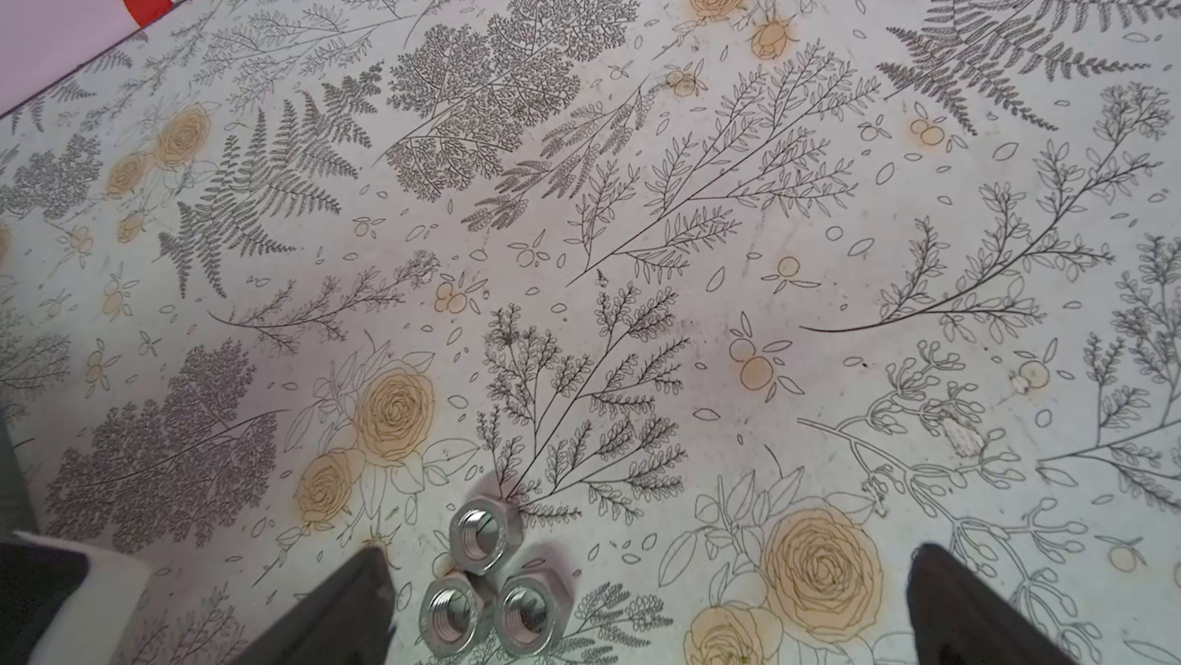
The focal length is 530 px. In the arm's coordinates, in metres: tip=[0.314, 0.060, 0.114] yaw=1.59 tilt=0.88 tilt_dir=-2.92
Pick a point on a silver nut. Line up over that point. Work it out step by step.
Silver nut: pixel (488, 523)
Spot straight below the gripper: (720, 549)
Offset right in the image ≈ -0.090 m
Offset up in the image ≈ 0.008 m
Image right, in the arm's axes = (cos(yaw), sin(yaw)) = (cos(1.59), sin(1.59)) = (-0.019, 1.000)
Image up, in the arm's axes = (-sin(yaw), cos(yaw)) = (-1.000, -0.019)
Move = offset right × image right + offset up × image up = -0.090 × (-0.019, 1.000) + 0.008 × (-1.000, -0.019) = (-0.006, -0.090) m
New position = tip + move = (0.314, 0.060) + (-0.006, -0.090) = (0.308, -0.030) m
Distance to move = √((-0.006)² + (-0.090)²) = 0.090 m
Lined up before the move (within 0.02 m)? 0.090 ≥ 0.02, so no
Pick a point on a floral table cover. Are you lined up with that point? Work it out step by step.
Floral table cover: pixel (725, 187)
Spot straight below the gripper: (720, 549)
Offset right in the image ≈ 0.009 m
Offset up in the image ≈ 0.136 m
Image right, in the arm's axes = (cos(yaw), sin(yaw)) = (cos(1.59), sin(1.59)) = (-0.019, 1.000)
Image up, in the arm's axes = (-sin(yaw), cos(yaw)) = (-1.000, -0.019)
Move = offset right × image right + offset up × image up = 0.009 × (-0.019, 1.000) + 0.136 × (-1.000, -0.019) = (-0.136, 0.006) m
New position = tip + move = (0.314, 0.060) + (-0.136, 0.006) = (0.178, 0.066) m
Distance to move = √((-0.136)² + 0.006²) = 0.136 m
Lined up (within 0.02 m)? 0.136 ≥ 0.02, so no
